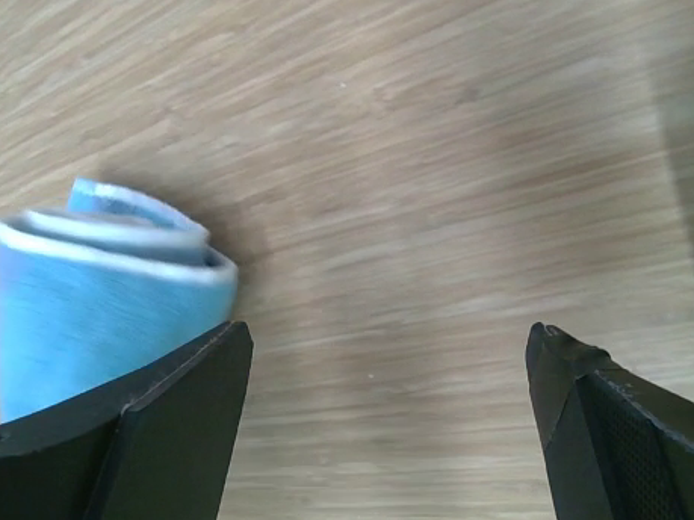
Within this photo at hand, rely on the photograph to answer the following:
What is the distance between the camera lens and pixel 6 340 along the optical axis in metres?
0.23

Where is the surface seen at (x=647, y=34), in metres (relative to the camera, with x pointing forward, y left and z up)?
(0.174, -0.092, 0.069)

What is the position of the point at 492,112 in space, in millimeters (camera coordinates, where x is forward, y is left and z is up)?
(204, -51, 51)

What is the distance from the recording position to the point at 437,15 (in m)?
0.21

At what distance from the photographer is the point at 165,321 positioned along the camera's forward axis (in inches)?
9.12

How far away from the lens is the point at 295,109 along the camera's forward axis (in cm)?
24.4

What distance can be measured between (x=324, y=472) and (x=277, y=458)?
0.03 meters

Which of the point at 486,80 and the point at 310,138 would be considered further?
the point at 310,138

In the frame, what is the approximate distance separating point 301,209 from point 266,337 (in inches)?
2.62

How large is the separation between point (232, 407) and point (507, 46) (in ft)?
0.47

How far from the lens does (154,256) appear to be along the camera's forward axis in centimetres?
23.7

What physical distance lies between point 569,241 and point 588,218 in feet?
0.03

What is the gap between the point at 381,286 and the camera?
0.24 m

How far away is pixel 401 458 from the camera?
259 millimetres

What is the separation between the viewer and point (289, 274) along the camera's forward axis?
0.27 m

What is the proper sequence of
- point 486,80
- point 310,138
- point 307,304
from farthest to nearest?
1. point 307,304
2. point 310,138
3. point 486,80

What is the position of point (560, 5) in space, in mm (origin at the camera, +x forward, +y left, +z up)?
(185, -68, 82)

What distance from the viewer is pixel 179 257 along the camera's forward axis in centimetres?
24.4

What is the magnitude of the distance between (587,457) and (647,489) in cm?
2.5

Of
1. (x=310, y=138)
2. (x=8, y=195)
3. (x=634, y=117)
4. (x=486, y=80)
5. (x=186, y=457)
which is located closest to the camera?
(x=186, y=457)

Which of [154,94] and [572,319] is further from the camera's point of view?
[154,94]

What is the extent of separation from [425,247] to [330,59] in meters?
0.08

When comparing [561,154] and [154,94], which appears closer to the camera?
[561,154]
